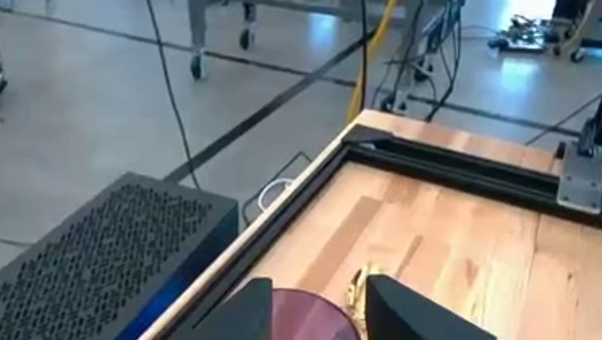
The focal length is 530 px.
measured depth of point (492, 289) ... 56.3 cm.
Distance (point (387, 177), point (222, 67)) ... 257.4 cm.
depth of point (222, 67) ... 317.3 cm.
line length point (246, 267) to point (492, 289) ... 26.5 cm.
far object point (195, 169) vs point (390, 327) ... Point (195, 169).
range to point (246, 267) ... 56.2 cm.
